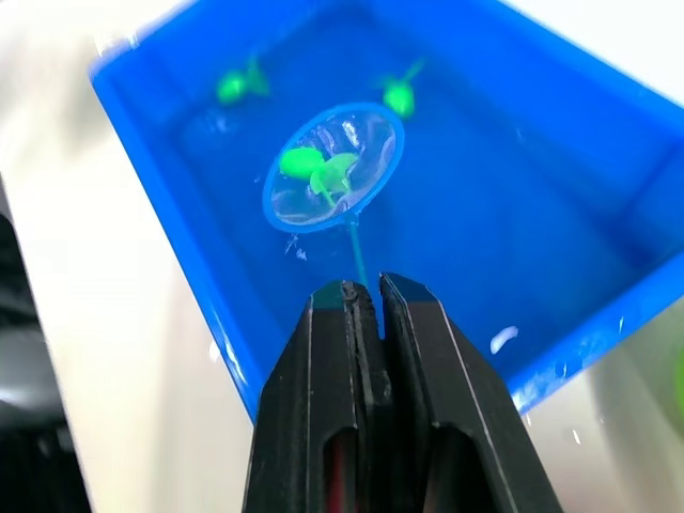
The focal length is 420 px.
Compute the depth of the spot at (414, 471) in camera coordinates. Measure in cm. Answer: 6.1 centimetres
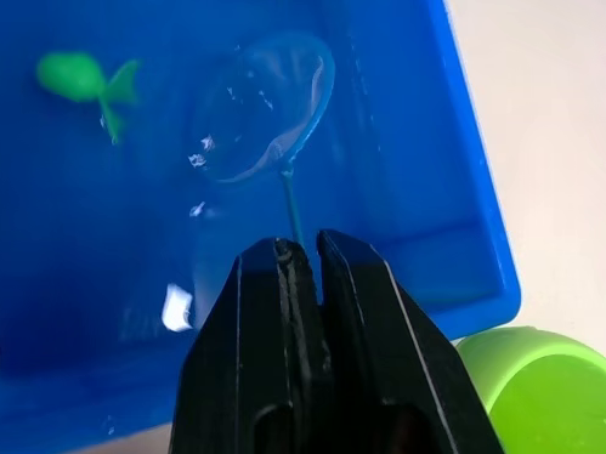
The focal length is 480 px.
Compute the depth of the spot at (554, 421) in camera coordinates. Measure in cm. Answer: 22.0 centimetres
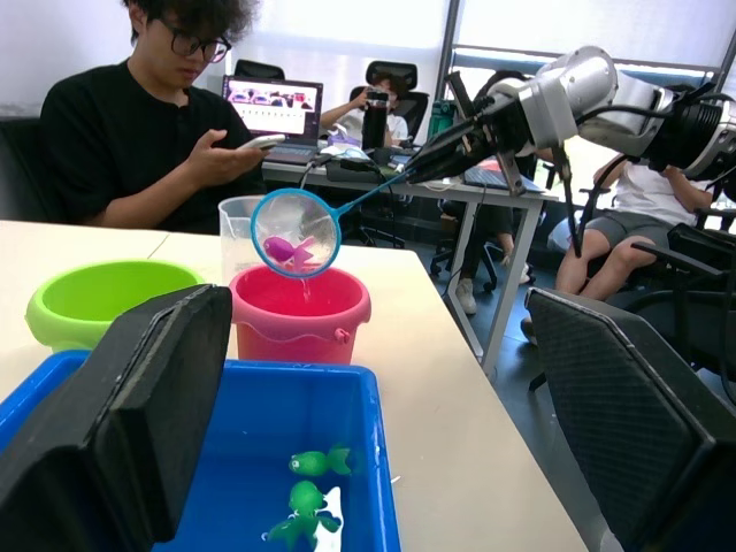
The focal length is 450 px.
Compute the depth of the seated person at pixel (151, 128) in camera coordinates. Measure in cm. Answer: 92.4 centimetres
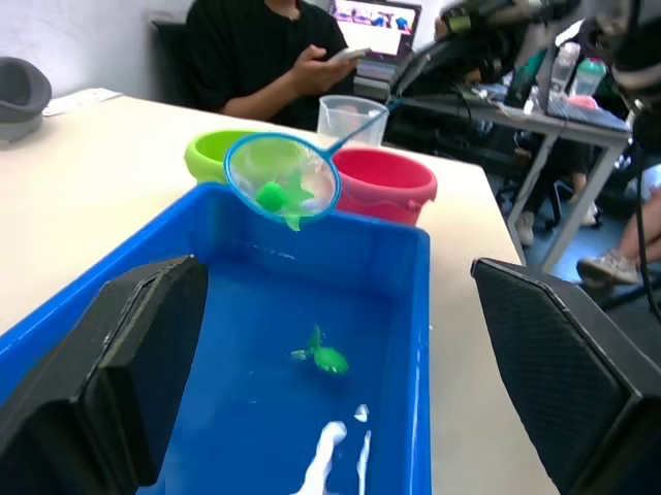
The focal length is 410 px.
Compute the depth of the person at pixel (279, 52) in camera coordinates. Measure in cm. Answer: 99.0 centimetres
